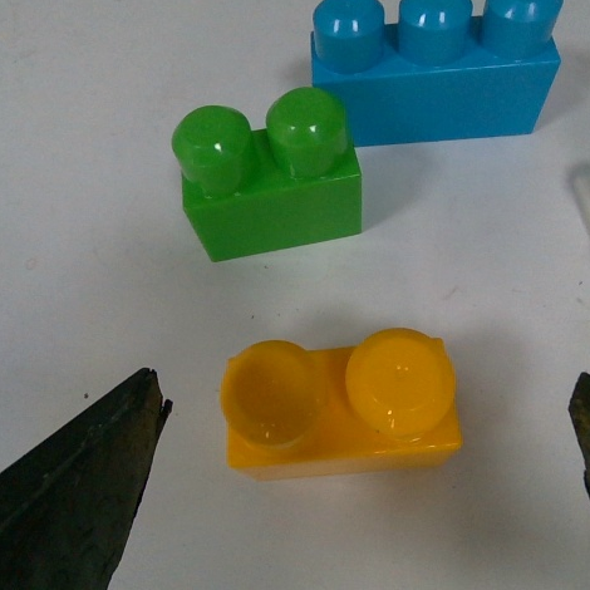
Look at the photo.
would 2 centimeters of forward travel leave the gripper short of the small orange-yellow plastic two-stud block at (370, 407) -> no
How far away from the fingertips is the green two-stud brick at (279, 187)? Report lengths in centimeters. -> 9.0 centimeters
to point at the small orange-yellow plastic two-stud block at (370, 407) how must the gripper move in left right and up down
Report lengths in centimeters. -> 0.4 centimeters right, then 1.4 centimeters down
